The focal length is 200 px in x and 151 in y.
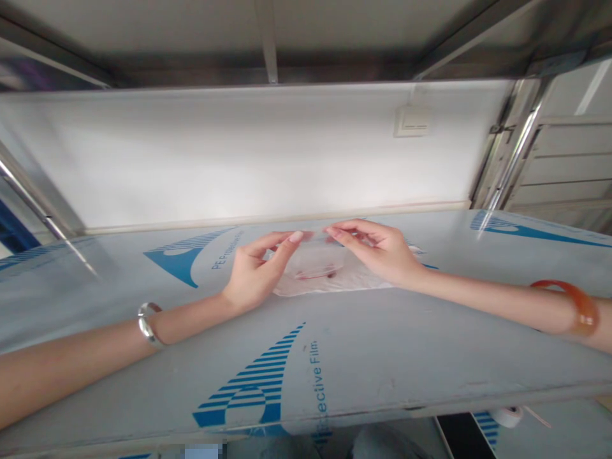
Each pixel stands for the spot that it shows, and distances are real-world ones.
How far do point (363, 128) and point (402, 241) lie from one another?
51.8cm

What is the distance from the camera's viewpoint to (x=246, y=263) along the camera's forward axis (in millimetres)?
208

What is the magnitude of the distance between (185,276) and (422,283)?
1.062ft

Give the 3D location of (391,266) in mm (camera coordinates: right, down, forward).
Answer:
(89, 52, 211)

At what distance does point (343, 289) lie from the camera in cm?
25.8

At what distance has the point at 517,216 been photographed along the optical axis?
527mm

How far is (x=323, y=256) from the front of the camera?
1.139 feet

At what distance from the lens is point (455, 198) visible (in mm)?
664

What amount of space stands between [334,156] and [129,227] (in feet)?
2.069

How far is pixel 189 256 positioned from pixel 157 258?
0.198 feet

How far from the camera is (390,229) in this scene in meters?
0.219

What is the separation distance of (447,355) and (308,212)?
1.688 feet

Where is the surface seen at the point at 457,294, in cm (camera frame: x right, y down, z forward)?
(14.9, 8.5, 19.8)

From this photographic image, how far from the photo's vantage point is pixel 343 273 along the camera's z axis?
0.293 m

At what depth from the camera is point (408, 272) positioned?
20.7 cm

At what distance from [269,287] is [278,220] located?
17.07 inches

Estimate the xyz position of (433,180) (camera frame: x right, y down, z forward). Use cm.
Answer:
(40.0, -20.3, 63.6)

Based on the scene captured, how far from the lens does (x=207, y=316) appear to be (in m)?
0.195
